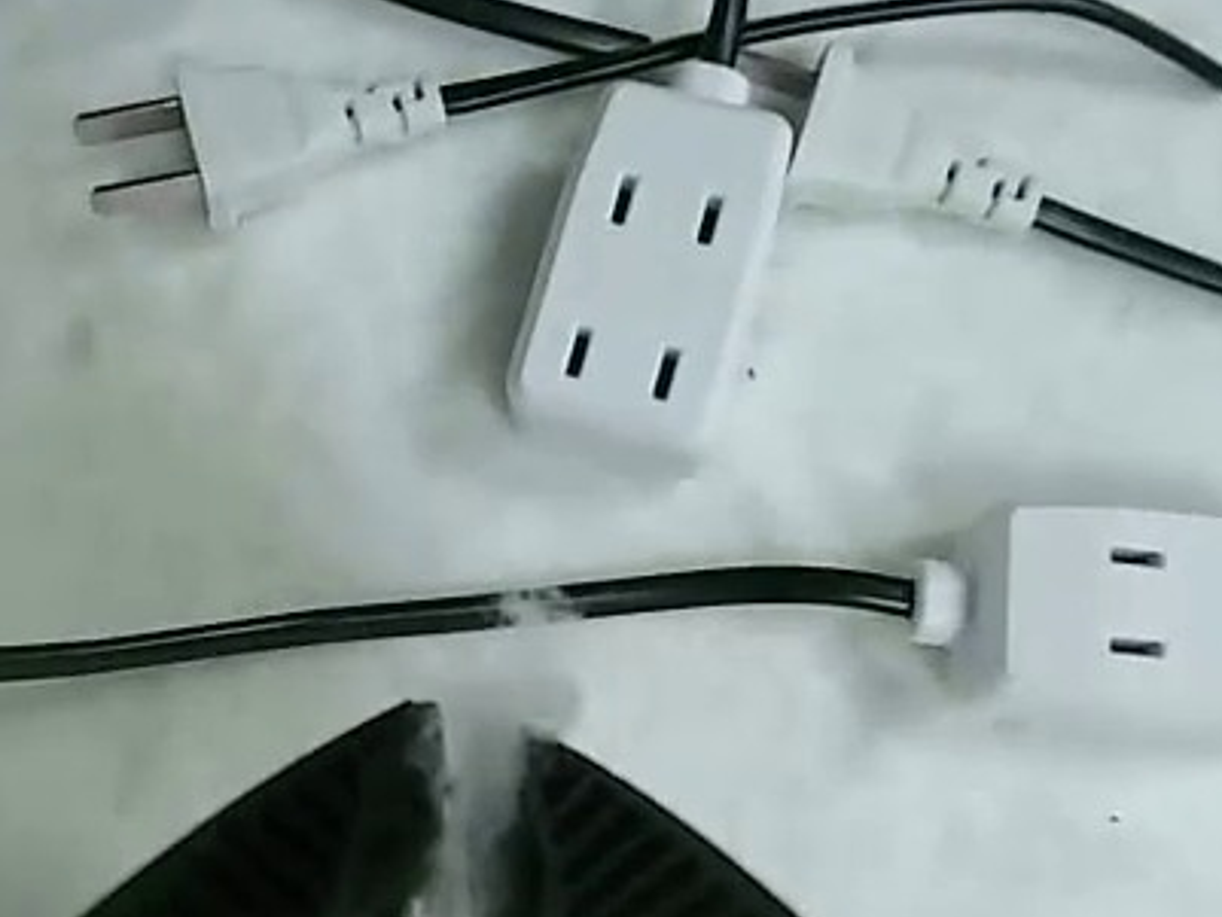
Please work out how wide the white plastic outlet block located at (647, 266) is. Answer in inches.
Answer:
1.1 in
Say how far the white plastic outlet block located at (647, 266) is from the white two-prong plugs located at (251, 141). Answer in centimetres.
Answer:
6.3 cm
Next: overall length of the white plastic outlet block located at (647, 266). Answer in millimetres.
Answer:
49 mm
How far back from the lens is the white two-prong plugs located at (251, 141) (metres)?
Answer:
0.200 m
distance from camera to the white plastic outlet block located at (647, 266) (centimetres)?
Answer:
18.2 cm
